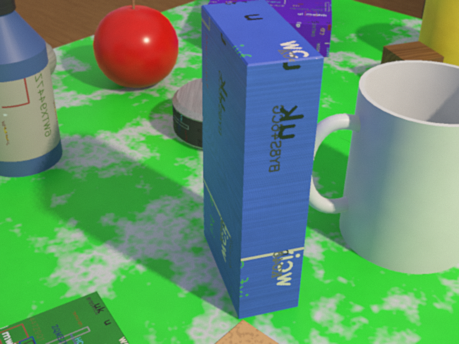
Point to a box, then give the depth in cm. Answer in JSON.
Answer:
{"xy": [257, 150], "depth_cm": 31.7}

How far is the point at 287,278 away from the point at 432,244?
10.1 centimetres

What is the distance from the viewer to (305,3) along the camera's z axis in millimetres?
742

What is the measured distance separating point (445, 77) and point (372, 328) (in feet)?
0.579

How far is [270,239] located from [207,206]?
79mm

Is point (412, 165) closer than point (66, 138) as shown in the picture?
Yes

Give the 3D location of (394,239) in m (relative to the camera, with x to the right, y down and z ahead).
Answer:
(0.106, 0.044, 0.407)

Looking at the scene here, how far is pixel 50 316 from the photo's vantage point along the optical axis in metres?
0.355

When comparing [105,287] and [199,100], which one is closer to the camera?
[105,287]

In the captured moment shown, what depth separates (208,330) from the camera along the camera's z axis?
375 millimetres

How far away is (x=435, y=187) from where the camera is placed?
0.379 meters

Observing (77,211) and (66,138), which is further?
(66,138)

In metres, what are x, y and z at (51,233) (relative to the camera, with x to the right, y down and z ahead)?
(-0.126, 0.043, 0.447)

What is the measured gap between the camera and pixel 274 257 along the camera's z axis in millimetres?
362

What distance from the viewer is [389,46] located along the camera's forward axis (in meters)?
0.631

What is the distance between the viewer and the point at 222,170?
36.5 cm

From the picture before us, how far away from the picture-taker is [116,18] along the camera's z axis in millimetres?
596

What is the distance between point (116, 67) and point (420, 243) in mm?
333
